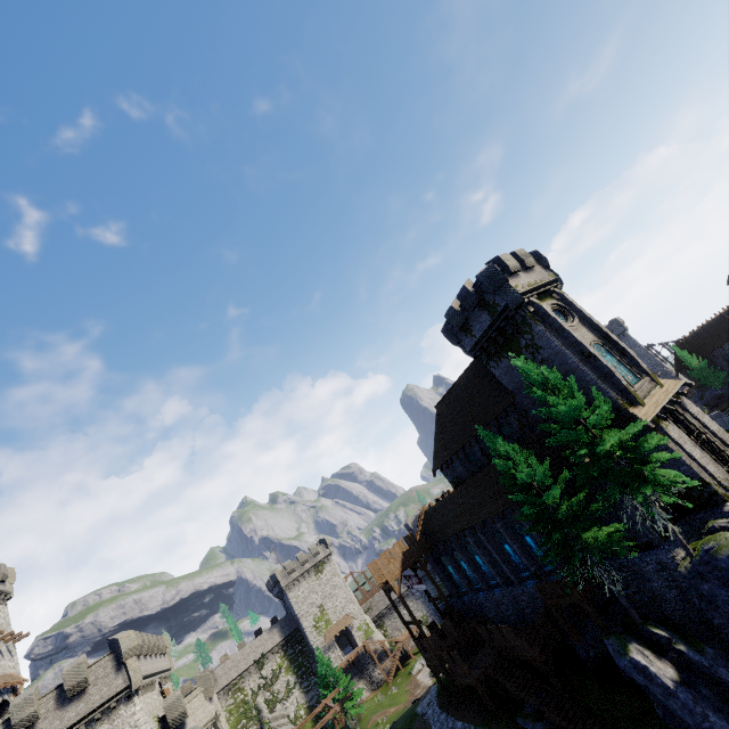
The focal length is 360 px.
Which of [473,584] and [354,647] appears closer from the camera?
[473,584]

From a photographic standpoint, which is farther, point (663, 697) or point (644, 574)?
point (644, 574)

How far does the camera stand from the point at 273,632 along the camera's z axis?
198 ft

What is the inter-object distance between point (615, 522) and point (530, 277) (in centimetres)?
1775

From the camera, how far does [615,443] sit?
1856 cm

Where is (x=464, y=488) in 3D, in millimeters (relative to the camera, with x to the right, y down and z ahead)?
(9724, 12058, 35562)

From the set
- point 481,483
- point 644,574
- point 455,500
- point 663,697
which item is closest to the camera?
point 663,697

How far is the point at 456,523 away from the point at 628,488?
20.3m

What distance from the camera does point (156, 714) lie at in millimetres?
31062

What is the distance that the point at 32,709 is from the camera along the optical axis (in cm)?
2580

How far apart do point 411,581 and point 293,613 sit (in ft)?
116

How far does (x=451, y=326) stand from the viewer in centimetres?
3131

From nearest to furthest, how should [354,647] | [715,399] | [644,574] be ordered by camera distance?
[644,574], [715,399], [354,647]

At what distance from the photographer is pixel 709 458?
22172 millimetres

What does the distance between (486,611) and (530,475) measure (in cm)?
2188

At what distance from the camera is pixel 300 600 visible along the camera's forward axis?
61.8 metres

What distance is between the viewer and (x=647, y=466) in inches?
716

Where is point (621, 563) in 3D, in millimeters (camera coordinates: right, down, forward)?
(16340, 12644, 23188)

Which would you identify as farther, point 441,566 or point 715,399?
point 715,399

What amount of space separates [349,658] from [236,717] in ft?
58.2

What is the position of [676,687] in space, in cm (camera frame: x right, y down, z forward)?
(1546, 1603, 1809)

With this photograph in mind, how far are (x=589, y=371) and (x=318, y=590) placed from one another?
59.7m

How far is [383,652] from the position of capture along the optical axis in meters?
60.4
